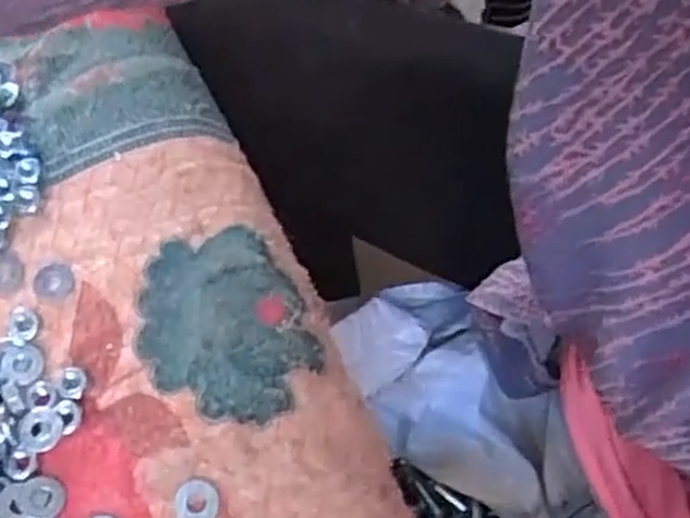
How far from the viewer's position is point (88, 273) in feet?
1.265

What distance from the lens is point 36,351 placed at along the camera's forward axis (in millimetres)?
371

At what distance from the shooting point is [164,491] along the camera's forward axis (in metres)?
0.343

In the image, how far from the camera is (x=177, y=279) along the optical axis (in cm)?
38.3

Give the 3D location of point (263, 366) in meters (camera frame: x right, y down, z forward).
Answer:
(-0.036, 0.048, 0.364)

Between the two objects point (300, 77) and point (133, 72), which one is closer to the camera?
point (133, 72)

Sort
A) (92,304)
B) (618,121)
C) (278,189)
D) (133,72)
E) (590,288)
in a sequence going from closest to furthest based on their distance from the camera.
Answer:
(618,121) < (590,288) < (92,304) < (133,72) < (278,189)

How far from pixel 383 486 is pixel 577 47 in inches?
8.21

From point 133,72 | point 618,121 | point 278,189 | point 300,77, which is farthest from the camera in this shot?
point 278,189

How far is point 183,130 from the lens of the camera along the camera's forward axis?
0.426 meters

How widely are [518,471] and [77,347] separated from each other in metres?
0.311

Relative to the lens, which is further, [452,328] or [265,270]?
[452,328]

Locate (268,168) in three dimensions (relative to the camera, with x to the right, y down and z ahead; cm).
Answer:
(-5.2, -6.2, 57.0)

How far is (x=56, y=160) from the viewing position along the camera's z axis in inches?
16.04

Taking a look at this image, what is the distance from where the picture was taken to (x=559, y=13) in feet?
0.745

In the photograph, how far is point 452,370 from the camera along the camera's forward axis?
0.538 m

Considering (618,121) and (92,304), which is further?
(92,304)

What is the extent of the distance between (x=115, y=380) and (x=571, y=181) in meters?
0.213

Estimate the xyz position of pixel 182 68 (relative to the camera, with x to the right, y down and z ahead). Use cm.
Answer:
(-8.8, -10.3, 44.7)

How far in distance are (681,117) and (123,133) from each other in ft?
0.889

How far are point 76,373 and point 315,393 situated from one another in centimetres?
10.6

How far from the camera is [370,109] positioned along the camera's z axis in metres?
0.547

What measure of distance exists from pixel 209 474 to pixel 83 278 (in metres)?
0.112
